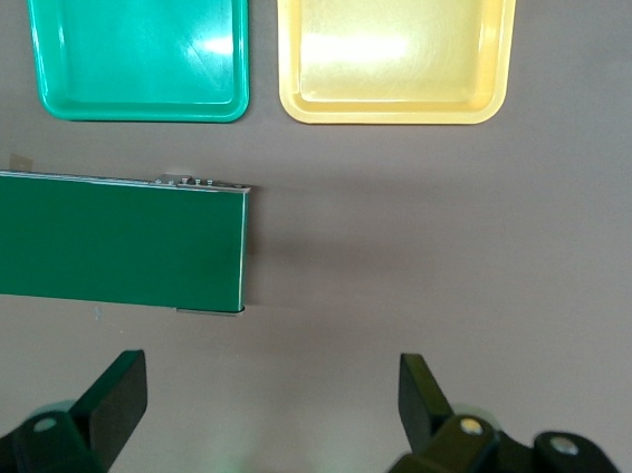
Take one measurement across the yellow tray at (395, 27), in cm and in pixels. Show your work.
True size ≈ 26.5 cm
Edge pixels: (279, 30), (511, 30)
Size in the image = 511 − 279 = 232 px
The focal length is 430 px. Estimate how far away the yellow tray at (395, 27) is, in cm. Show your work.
Distance from the camera = focal length × true size ÷ size in the image = 430 × 26.5 ÷ 232 = 49.1 cm
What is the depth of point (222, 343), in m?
0.610
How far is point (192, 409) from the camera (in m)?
0.637
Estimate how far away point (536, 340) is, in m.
0.600
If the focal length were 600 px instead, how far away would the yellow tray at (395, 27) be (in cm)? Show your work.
Distance from the camera = focal length × true size ÷ size in the image = 600 × 26.5 ÷ 232 = 68.5 cm
